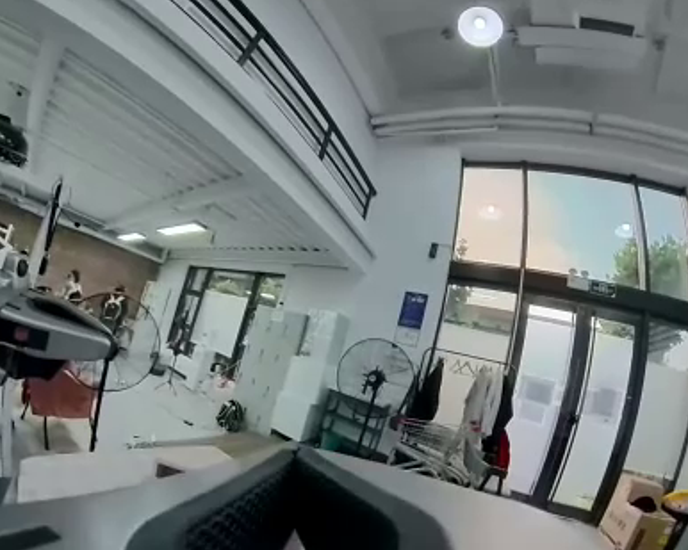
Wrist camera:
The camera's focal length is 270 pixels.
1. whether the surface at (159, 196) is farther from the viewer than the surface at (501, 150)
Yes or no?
no
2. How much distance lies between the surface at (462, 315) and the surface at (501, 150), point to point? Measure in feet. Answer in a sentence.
They're about 8.4 feet apart.
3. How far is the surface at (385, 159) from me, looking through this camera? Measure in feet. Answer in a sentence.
The surface at (385, 159) sits about 14.7 feet away.
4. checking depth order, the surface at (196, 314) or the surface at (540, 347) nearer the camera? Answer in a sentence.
The surface at (540, 347) is nearer.
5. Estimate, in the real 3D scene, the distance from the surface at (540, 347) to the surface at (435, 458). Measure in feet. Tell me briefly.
Roughly 6.0 feet in a straight line.
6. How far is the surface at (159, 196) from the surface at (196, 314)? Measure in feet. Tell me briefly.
Around 8.8 feet, point to point.
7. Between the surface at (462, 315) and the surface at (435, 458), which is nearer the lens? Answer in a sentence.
The surface at (435, 458) sits closer.
